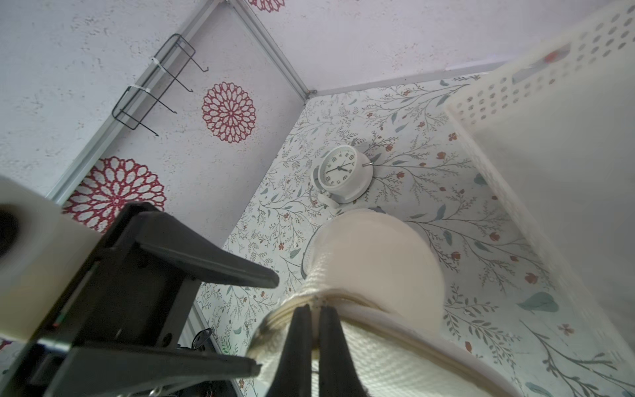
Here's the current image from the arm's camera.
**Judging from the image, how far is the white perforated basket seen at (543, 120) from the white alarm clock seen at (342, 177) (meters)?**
0.317 meters

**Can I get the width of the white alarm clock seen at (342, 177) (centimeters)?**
12.8 centimeters

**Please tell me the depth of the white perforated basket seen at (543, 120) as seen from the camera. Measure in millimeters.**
323 millimeters

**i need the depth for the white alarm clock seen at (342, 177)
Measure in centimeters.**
46.2 centimeters

